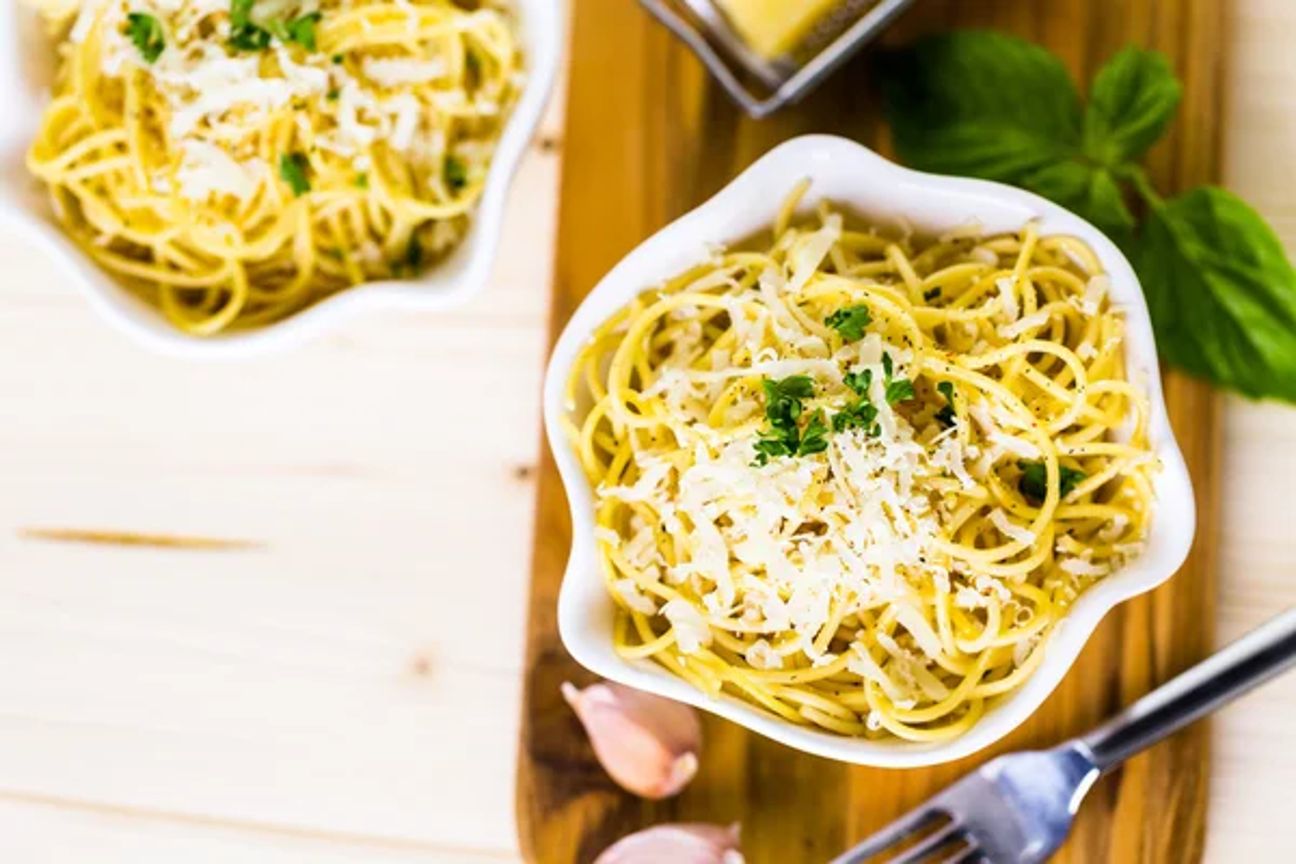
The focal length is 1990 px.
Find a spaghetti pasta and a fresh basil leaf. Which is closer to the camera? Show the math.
Spaghetti pasta: pixel (862, 469), depth ≈ 38.5 cm
Fresh basil leaf: pixel (981, 106), depth ≈ 44.5 cm
Compare the depths: 38.5 < 44.5
Closer: spaghetti pasta
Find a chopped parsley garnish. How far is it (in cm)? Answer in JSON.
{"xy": [787, 420], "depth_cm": 39.0}
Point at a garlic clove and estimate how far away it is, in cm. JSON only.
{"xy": [640, 737], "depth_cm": 44.7}
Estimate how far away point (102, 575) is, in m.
0.503
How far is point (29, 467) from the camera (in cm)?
50.7
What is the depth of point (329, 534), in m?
0.493
